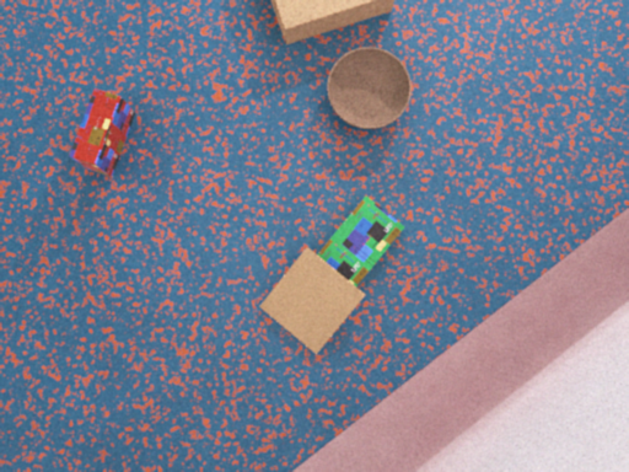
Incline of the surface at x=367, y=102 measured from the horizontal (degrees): 0
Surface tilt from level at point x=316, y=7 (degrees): 0
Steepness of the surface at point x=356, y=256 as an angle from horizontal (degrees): 0
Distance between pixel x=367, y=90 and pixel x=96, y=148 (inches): 11.8
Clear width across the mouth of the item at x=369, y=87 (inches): 3.4
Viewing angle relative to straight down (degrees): 7
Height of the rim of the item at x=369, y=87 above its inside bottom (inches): 0.9
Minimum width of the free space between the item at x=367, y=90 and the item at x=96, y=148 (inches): 8.5
